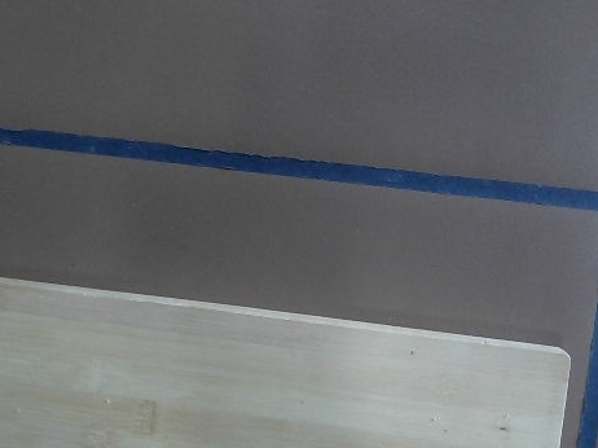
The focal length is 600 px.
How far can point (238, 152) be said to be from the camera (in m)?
0.33

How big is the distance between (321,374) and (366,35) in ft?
0.60

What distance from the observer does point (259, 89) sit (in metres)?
0.33

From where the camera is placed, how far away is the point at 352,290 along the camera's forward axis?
1.071 feet

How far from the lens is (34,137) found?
348mm

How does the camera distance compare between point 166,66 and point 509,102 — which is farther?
point 166,66

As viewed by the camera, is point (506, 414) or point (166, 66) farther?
point (166, 66)

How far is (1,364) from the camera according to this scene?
337mm

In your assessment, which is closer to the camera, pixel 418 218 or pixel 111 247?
pixel 418 218

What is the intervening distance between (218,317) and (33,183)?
13.1 centimetres

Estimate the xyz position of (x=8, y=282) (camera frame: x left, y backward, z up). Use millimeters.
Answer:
(159, -339, -33)

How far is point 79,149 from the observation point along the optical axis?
345mm

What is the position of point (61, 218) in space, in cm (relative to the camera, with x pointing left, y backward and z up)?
(13.3, -34.6, 0.3)

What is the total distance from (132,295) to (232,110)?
115 millimetres

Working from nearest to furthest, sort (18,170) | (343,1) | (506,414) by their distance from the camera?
(506,414)
(343,1)
(18,170)

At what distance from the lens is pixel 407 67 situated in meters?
0.32

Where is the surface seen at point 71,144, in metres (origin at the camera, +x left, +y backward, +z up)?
(0.127, -0.345, 0.044)

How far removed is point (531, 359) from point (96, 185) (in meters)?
0.25

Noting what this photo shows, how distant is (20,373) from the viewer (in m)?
0.34

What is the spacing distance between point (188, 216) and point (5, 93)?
0.12 meters

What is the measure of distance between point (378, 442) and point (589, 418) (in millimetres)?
116

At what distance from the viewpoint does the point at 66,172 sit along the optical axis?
34.5 centimetres

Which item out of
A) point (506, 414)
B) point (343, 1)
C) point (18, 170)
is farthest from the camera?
point (18, 170)
